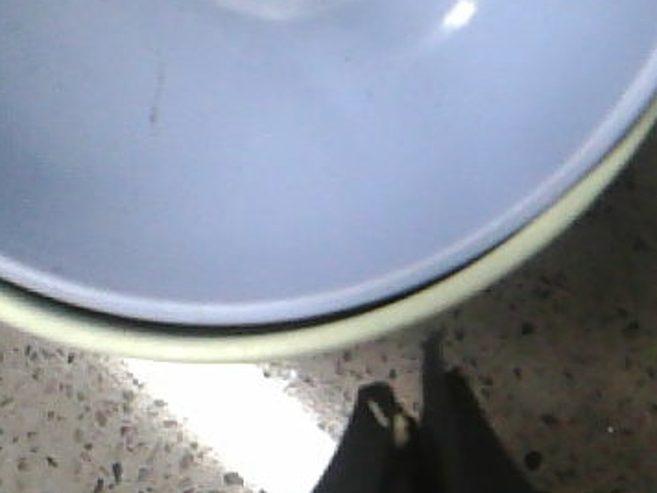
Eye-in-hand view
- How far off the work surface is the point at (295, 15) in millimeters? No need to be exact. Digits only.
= 15
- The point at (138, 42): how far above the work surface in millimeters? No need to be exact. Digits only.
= 24
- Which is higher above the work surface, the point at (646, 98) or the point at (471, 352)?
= point at (646, 98)
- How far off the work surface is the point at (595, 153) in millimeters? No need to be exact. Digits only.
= 57
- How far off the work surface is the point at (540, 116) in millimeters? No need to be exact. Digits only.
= 48
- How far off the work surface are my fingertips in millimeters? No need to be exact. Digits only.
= 48
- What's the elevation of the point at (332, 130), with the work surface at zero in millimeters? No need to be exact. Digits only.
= 25
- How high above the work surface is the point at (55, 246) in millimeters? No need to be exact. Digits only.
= 49
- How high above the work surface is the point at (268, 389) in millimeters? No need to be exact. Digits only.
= 0
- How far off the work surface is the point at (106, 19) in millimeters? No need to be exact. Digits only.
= 27
